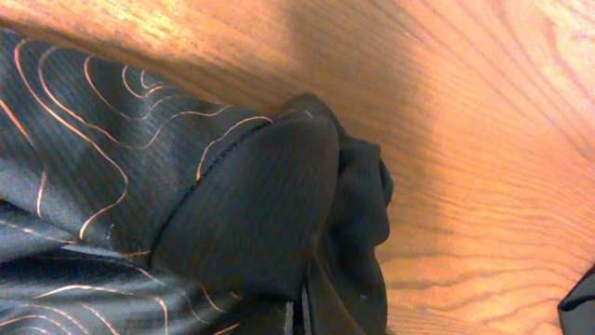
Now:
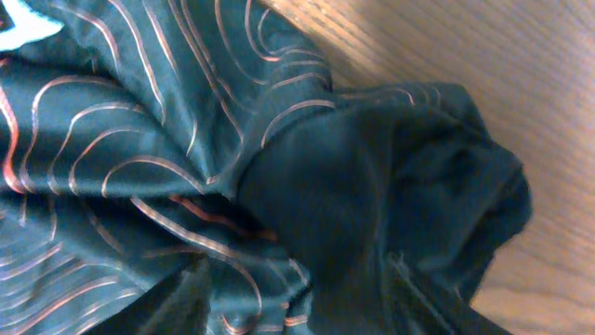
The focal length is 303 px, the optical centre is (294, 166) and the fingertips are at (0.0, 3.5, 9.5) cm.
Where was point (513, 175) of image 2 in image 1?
[380, 168]
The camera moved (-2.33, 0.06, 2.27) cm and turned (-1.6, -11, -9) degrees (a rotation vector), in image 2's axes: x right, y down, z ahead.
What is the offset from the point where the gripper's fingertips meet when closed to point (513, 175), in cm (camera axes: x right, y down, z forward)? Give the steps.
Match in image 1: (380, 168)
Lens distortion: small
With the camera's turn undone = (380, 168) rotated by (1.6, 11, 9) degrees = (446, 179)
Shift in x = 446 - 513 = -67 px
Pixels from centre = 446 - 294 = 152 px
Depth = (focal length · move right - pixels from centre · move ahead) / shift = (303 · (-2.33) - 152 · 2.27) / (-67) = (-705.99 - 345.04) / (-67) = -1051.03 / (-67) = 15.7 cm
Right of the camera ≈ 11.5 cm
Down from the camera ≈ 0.5 cm
Offset = (right, down, depth) - fingertips = (11.5, 0.5, 15.7) - (0.0, 3.5, 9.5) = (11.5, -3.0, 6.2) cm
Between the fingers? no
